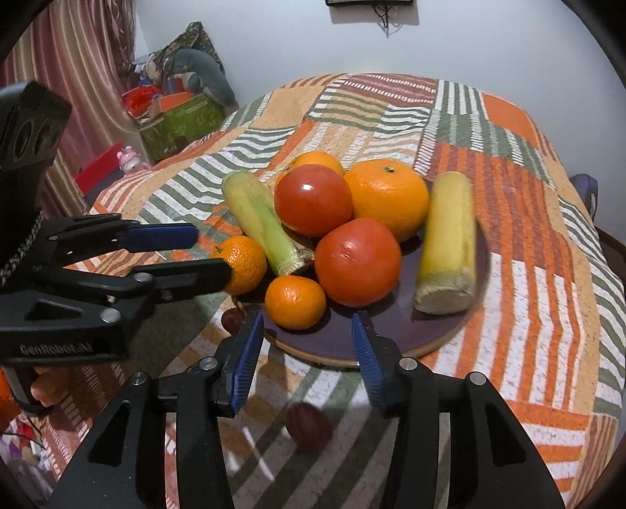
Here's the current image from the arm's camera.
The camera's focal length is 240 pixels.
Measured from the camera, the spot at pixel (490, 177) is 0.210 metres away.
The z-distance from the camera to the spot at pixel (398, 449) is 0.045 metres.
For the spot at pixel (177, 354) versus the spot at pixel (308, 448), closer to the camera is the spot at pixel (308, 448).
In the comparison between the spot at pixel (261, 326) and the spot at pixel (133, 207), the closer to the camera is the spot at pixel (261, 326).
The distance between the lens and the spot at pixel (460, 128) is 0.263 metres.
